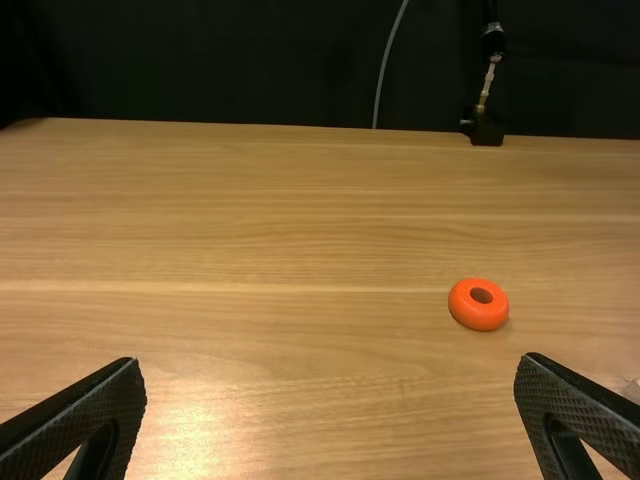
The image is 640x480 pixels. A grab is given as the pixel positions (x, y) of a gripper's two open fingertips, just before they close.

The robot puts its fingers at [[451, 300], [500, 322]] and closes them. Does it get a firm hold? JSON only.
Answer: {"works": false, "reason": "too_narrow"}

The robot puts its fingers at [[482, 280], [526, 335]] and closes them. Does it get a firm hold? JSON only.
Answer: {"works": false, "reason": "slips"}

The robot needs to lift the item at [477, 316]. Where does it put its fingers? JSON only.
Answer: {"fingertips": [[434, 293], [519, 330]]}

